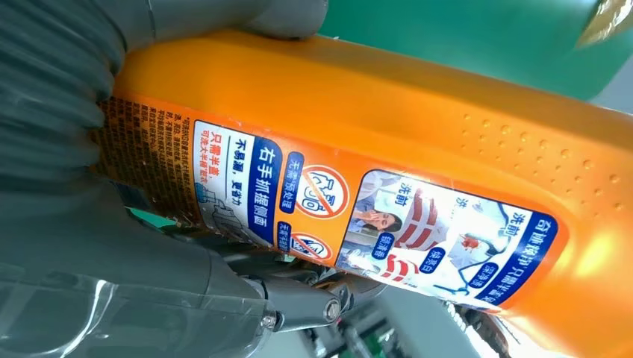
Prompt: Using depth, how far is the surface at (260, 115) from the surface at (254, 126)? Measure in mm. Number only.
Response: 3

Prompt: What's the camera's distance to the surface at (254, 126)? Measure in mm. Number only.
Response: 87

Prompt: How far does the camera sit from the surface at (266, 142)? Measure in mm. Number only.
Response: 87

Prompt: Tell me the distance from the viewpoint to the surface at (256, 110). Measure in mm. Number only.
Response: 87

